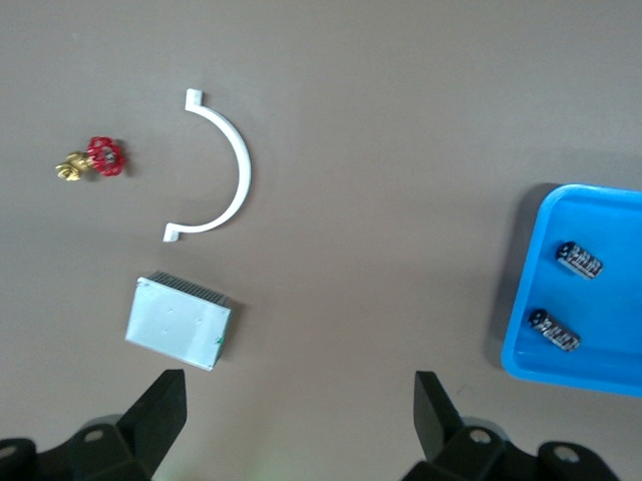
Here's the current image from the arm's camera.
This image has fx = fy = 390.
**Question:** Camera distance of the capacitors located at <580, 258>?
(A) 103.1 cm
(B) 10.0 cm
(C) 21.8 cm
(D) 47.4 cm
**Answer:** (D) 47.4 cm

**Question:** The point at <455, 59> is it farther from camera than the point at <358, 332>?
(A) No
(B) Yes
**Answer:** (A) No

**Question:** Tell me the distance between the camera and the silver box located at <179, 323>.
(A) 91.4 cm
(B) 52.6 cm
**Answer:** (B) 52.6 cm

